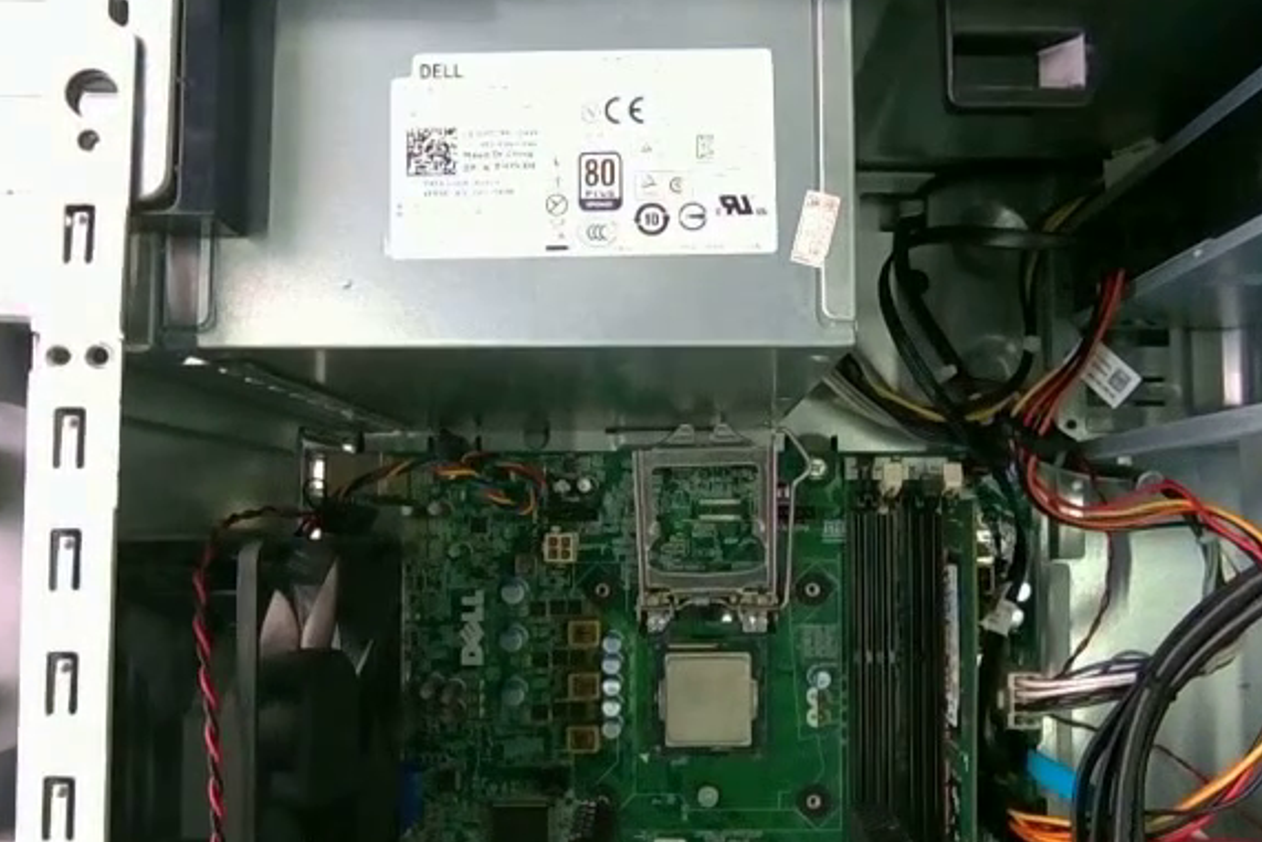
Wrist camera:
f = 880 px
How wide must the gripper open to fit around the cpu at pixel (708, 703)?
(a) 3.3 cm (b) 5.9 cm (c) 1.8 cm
(a)
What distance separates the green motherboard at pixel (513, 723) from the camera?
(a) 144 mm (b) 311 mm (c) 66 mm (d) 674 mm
(b)
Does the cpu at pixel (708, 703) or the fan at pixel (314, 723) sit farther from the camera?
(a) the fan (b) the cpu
(b)
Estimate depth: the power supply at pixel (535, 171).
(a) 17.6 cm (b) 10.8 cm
(a)
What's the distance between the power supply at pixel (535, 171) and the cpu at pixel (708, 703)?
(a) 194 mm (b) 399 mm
(a)
